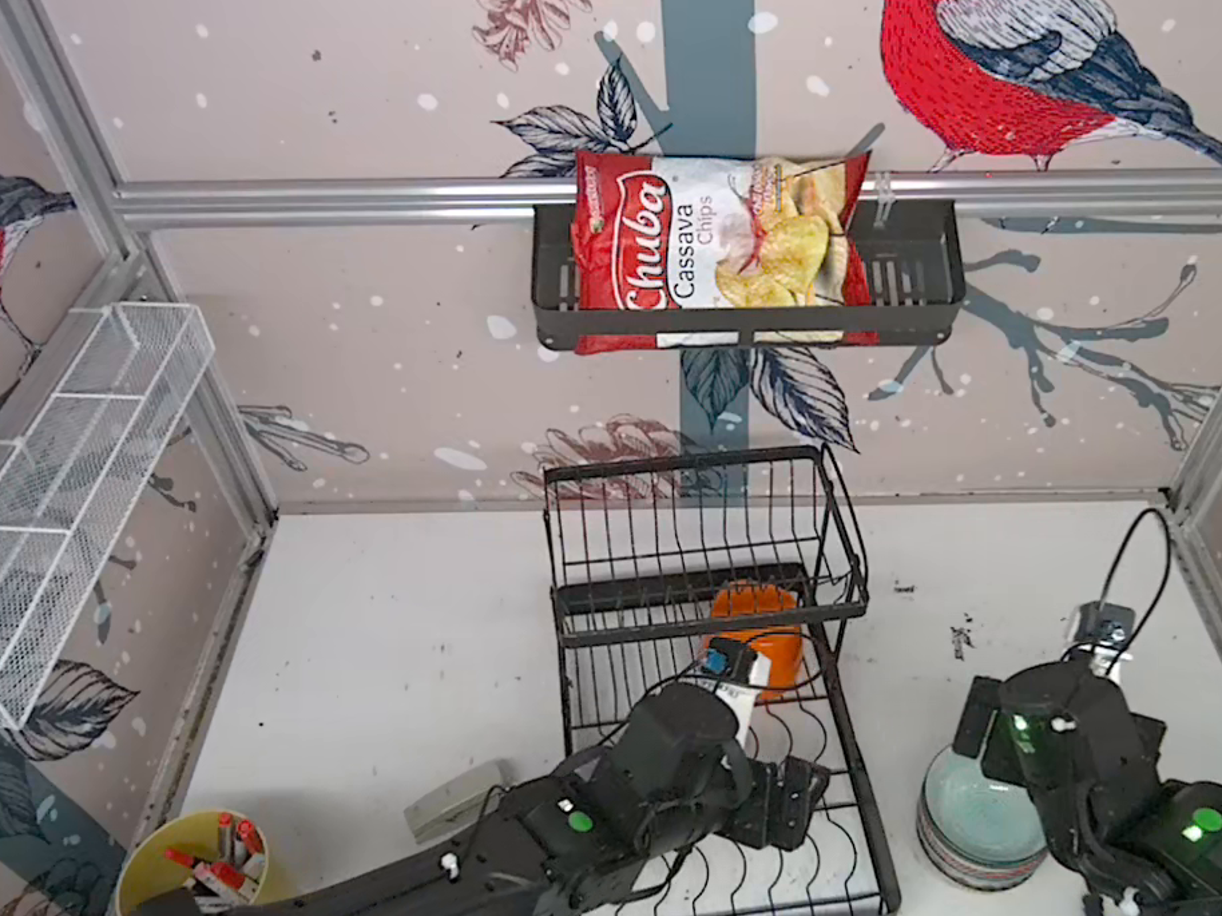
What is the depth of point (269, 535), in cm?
125.4
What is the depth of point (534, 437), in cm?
120.8
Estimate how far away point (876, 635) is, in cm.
111.0
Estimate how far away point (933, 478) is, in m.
1.261
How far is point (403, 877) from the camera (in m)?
0.516
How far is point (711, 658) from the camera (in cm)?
70.4
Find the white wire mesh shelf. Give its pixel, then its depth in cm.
(111, 383), 91.0 cm
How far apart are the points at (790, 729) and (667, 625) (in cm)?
26.5
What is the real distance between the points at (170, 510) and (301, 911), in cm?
76.3
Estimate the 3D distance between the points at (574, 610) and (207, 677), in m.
0.443
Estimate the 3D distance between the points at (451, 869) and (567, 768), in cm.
13.2
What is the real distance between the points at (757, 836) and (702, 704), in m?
0.132
